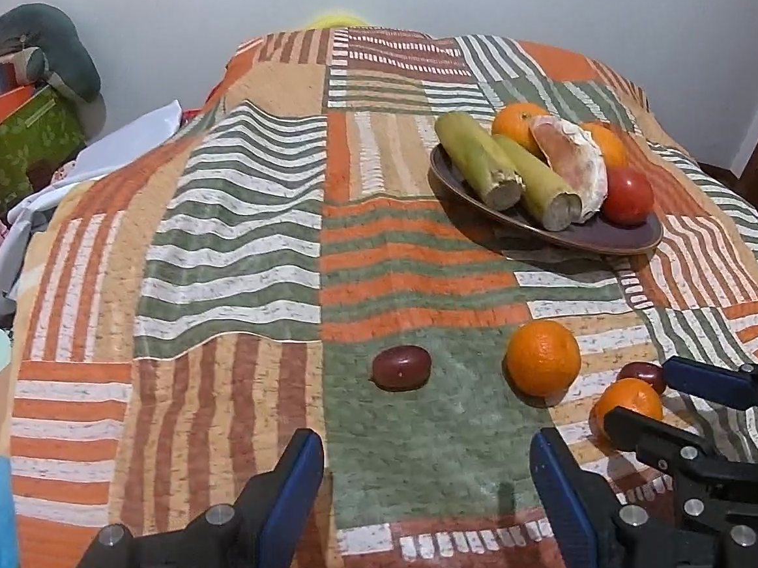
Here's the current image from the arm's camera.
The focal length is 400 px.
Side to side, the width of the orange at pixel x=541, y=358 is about 3.5 cm.
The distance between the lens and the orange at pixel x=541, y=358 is 17.7 cm.
